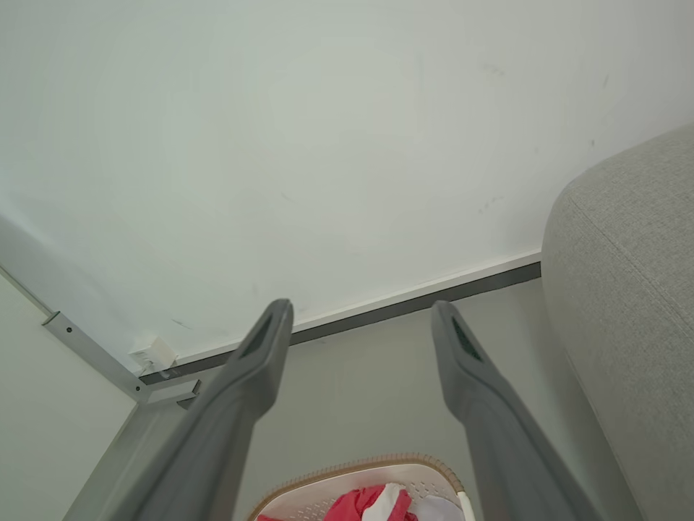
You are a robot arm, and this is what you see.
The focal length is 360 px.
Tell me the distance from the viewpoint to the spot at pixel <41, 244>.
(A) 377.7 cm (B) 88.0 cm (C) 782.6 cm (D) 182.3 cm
(B)
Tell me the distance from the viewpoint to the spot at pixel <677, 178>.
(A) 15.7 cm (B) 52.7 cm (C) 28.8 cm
(C)
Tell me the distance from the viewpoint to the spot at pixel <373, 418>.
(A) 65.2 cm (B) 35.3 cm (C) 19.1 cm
(A)
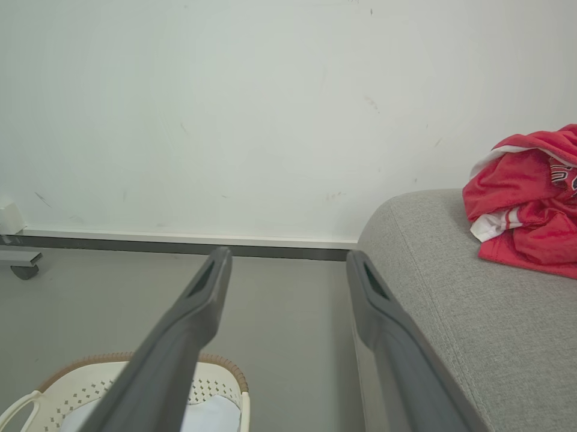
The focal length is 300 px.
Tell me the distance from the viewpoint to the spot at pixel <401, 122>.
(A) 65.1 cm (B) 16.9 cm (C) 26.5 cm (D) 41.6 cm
(A)
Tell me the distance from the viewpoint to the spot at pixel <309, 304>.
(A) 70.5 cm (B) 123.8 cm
(A)
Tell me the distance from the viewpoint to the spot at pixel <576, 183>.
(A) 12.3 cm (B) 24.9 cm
(B)
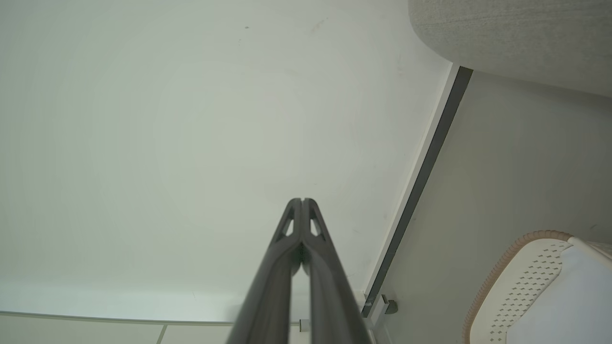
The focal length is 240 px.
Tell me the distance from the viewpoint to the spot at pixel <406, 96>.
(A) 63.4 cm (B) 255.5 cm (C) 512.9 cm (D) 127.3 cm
(A)
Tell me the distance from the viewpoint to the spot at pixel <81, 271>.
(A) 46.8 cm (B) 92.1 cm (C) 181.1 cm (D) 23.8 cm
(B)
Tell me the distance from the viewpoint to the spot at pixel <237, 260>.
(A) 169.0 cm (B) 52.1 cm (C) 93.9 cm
(C)
